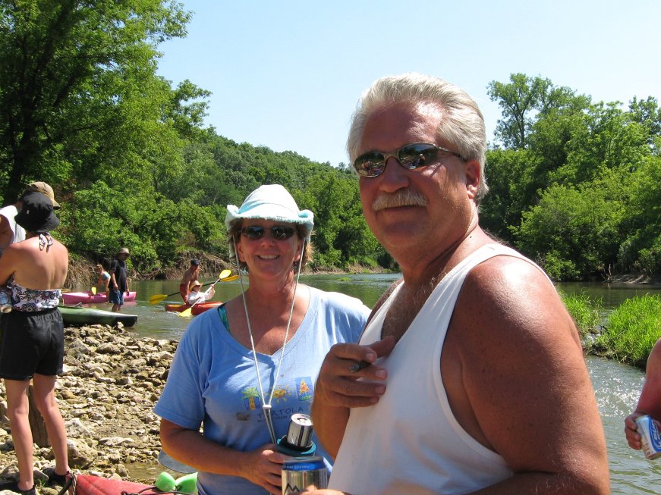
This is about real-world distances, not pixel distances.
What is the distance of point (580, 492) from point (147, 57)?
77.1ft

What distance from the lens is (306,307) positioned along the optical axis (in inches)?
101

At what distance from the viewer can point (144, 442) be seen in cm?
622

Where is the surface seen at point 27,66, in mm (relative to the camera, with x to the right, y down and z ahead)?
(-9647, -5781, 20632)

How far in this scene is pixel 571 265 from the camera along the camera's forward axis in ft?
144

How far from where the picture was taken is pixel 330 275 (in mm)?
70749

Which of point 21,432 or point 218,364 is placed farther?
point 21,432

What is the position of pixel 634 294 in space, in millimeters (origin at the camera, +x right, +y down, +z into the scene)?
(13735, 2123, 28453)

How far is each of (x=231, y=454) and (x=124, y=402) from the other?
6189 mm

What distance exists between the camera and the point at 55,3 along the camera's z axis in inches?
795

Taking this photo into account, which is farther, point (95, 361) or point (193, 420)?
point (95, 361)

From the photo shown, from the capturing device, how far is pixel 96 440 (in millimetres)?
5943

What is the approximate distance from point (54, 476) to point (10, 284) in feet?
4.59

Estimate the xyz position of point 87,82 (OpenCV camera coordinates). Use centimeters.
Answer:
(-805, -548, 2140)

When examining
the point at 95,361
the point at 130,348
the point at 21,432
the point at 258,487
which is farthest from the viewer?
the point at 130,348

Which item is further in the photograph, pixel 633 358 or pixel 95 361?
pixel 633 358

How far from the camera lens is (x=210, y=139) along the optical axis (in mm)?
32106

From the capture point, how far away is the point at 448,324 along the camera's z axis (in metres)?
1.17

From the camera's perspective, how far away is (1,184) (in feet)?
68.9

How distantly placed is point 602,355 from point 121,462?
36.5 feet

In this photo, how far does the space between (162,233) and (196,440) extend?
46843 mm

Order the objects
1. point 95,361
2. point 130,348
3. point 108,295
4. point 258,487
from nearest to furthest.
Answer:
point 258,487 → point 95,361 → point 130,348 → point 108,295

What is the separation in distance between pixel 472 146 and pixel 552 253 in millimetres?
46939
